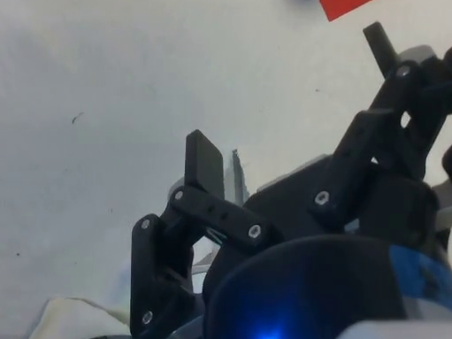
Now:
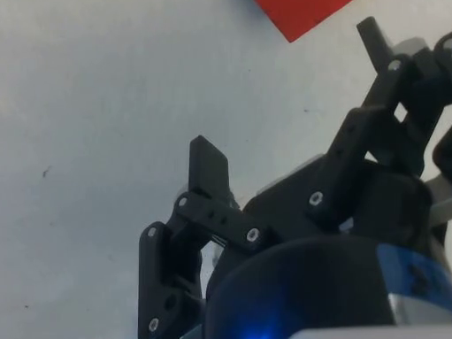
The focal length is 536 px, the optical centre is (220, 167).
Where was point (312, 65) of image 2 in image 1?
[330, 51]
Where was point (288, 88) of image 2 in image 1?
[306, 68]
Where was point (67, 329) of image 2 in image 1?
[51, 282]
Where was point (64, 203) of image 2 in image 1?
[83, 151]
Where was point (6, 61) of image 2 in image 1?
[69, 7]
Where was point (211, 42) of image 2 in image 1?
[252, 17]
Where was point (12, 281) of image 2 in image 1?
[12, 225]
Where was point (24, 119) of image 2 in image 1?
[70, 64]
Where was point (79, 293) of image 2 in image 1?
[73, 245]
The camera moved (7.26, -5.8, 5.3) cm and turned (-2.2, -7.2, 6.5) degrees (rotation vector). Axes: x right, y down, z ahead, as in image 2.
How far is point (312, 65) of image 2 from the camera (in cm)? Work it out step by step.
Match in image 1: (330, 51)
Lens distortion: small
With the camera's turn undone = (330, 51) rotated by (2.2, 7.2, -6.5) degrees = (388, 9)
Parallax in x = 388 − 312 = 76 px
Pixels from centre = 388 − 220 = 168 px
Depth = (focal length × move right − pixels from centre × move ahead) ÷ parallax = (536 × 7.26 − 168 × 5.3) ÷ 76 = (3891.36 − 890.4) ÷ 76 = 3000.96 ÷ 76 = 39.5 cm
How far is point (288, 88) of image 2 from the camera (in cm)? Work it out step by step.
Match in image 1: (306, 68)
Lens distortion: small
With the camera's turn undone = (306, 68) rotated by (2.2, 7.2, -6.5) degrees = (364, 30)
Parallax in x = 364 − 288 = 76 px
Pixels from centre = 364 − 220 = 144 px
Depth = (focal length × move right − pixels from centre × move ahead) ÷ parallax = (536 × 7.26 − 144 × 5.3) ÷ 76 = (3891.36 − 763.2) ÷ 76 = 3128.16 ÷ 76 = 41.2 cm
